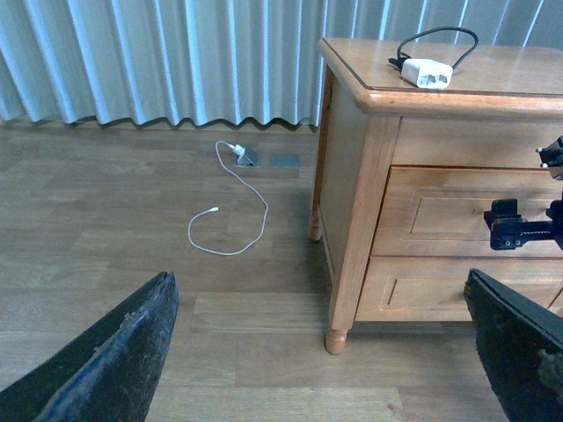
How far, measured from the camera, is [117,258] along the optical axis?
3.032 feet

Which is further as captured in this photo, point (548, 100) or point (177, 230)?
point (177, 230)

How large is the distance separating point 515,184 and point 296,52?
129.9 centimetres

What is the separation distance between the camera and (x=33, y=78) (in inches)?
61.37

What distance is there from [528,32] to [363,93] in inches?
60.69

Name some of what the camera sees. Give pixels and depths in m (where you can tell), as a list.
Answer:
- thin white cable [214,209]
- charger [427,72]: 0.375 m
- nightstand [356,185]: 0.456 m

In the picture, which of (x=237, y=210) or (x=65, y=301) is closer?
(x=65, y=301)

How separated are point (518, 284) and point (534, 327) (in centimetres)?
60.1

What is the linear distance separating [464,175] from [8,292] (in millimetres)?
978

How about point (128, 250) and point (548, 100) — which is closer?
point (548, 100)

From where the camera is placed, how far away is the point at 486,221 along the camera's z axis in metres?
0.466

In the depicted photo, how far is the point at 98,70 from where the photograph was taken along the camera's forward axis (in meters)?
1.544

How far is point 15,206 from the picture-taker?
3.648 feet

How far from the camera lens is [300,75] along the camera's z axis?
160.7cm

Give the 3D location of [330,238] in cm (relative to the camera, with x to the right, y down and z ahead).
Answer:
(9.6, 4.4, 69.1)

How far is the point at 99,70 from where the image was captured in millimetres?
1544

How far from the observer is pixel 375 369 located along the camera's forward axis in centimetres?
66.5

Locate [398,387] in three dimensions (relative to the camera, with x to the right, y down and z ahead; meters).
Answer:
(0.215, 0.313, 0.638)
